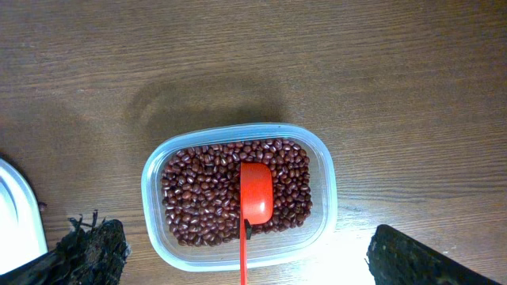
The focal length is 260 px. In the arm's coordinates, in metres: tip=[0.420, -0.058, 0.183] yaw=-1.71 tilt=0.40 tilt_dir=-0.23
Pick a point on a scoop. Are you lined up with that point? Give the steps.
Scoop: pixel (256, 181)
Spot straight below the gripper: (246, 178)
Error right in the picture ≈ 0.009 m
Error up in the picture ≈ -0.003 m
Picture right, in the arm's axes = (cos(yaw), sin(yaw)) = (cos(-1.71), sin(-1.71)) = (-0.139, -0.990)
Picture up, in the arm's axes = (-sin(yaw), cos(yaw)) = (0.990, -0.139)
Move = error right × picture right + error up × picture up = 0.009 × (-0.139, -0.990) + (-0.003) × (0.990, -0.139) = (-0.004, -0.008) m
Target = tip + move = (0.420, -0.058) + (-0.004, -0.008) = (0.416, -0.066) m
Distance to move = √((-0.004)² + (-0.008)²) = 0.009 m
Lined up (within 0.02 m)? 0.009 < 0.02, so yes
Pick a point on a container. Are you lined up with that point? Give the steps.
Container: pixel (275, 248)
Spot straight below the gripper: (246, 178)
Error right in the picture ≈ 0.026 m
Error up in the picture ≈ -0.063 m
Picture right, in the arm's axes = (cos(yaw), sin(yaw)) = (cos(-1.71), sin(-1.71)) = (-0.139, -0.990)
Picture up, in the arm's axes = (-sin(yaw), cos(yaw)) = (0.990, -0.139)
Move = error right × picture right + error up × picture up = 0.026 × (-0.139, -0.990) + (-0.063) × (0.990, -0.139) = (-0.066, -0.017) m
Target = tip + move = (0.420, -0.058) + (-0.066, -0.017) = (0.354, -0.075) m
Distance to move = √((-0.066)² + (-0.017)²) = 0.068 m
Lined up (within 0.02 m)? 0.068 ≥ 0.02, so no
